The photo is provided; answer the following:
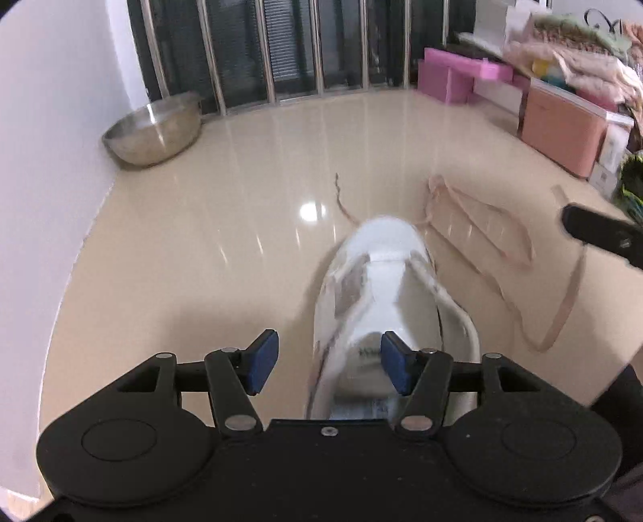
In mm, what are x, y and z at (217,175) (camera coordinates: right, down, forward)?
(-169, -136, 415)

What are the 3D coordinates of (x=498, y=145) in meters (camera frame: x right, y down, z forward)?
(0.303, -0.216, 0.445)

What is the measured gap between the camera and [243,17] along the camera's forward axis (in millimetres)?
477

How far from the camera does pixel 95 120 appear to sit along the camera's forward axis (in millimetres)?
381

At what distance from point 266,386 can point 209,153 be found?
1.424 feet

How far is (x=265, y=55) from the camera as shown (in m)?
0.539

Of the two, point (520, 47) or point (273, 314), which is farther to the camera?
point (520, 47)

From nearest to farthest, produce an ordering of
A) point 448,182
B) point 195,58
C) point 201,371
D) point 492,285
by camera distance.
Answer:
point 201,371
point 492,285
point 448,182
point 195,58

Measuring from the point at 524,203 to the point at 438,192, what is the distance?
12.2 cm

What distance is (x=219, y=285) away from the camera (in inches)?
10.39

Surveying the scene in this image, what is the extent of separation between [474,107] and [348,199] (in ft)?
1.700

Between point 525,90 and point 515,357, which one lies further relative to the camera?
point 525,90

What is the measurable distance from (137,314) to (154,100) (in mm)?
603

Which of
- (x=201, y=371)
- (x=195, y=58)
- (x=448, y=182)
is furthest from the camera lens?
(x=195, y=58)

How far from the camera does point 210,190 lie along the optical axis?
1.265ft

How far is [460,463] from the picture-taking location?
1.75 inches

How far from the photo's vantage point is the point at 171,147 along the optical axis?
46.5 centimetres

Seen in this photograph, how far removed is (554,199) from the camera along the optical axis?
0.331 metres

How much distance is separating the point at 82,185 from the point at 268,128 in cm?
35.9

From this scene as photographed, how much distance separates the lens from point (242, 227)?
0.321 meters

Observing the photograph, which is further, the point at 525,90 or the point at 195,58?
the point at 195,58

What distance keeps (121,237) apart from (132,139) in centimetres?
20.1

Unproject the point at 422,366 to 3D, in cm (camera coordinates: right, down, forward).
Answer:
(3.0, 3.3, 9.1)
